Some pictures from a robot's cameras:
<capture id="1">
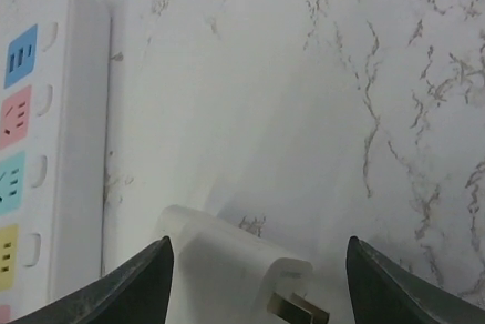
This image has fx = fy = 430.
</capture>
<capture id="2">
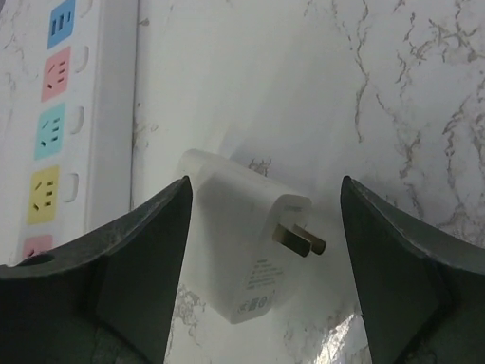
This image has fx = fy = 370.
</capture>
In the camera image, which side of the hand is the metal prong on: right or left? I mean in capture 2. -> Right
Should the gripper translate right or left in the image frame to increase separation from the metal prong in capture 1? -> Left
